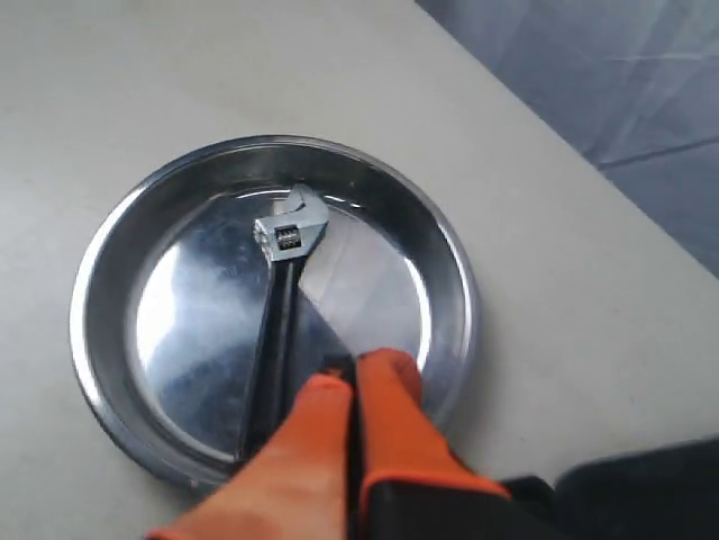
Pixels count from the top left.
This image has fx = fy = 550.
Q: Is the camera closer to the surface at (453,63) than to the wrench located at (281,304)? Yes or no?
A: No.
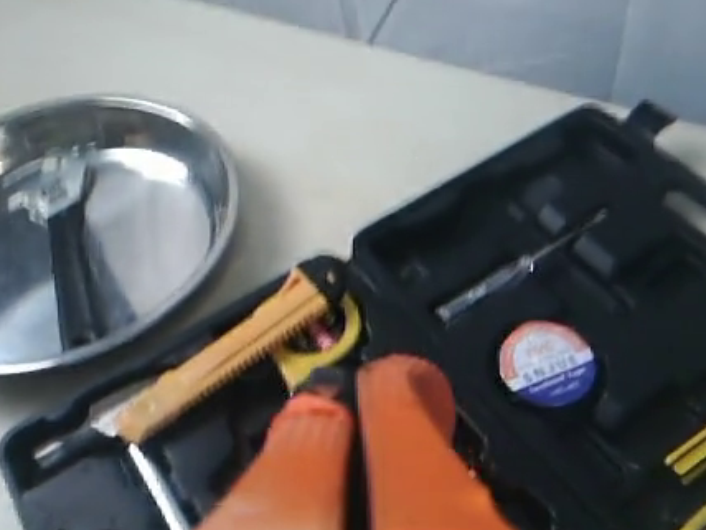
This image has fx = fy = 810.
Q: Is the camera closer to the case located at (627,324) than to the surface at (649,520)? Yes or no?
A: No.
